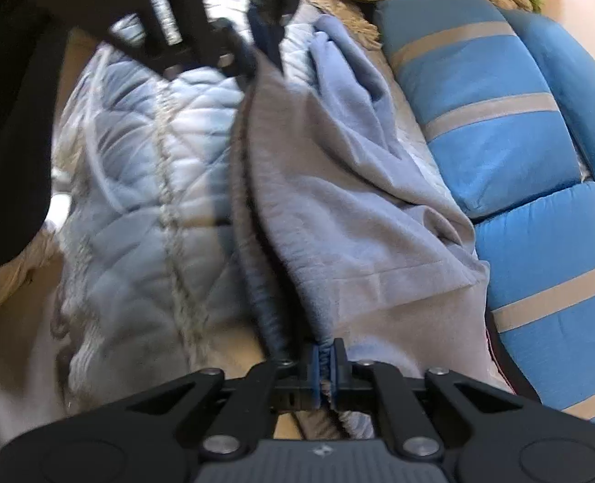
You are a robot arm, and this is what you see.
Range to the grey-blue fleece garment located at column 345, row 212, in centimeters? Roughly is fine. Digits only.
22
Camera distance of the spot at column 410, row 128, in centimeters? Roughly is fine. Digits only.
62
Which is closer: the spot at column 468, row 192, the spot at column 401, row 423?
spot at column 401, row 423
How far away from the viewer does the spot at column 121, row 152 sit, in centimeters? Roughly is fine. Digits only.
19
Which object, the spot at column 100, row 238 or the spot at column 222, row 161, has more distance to the camera?
spot at column 222, row 161
How far off is the spot at column 468, row 192 from the grey-blue fleece garment located at column 345, row 212, in centimeters? Roughly is fine. Digits only.
47
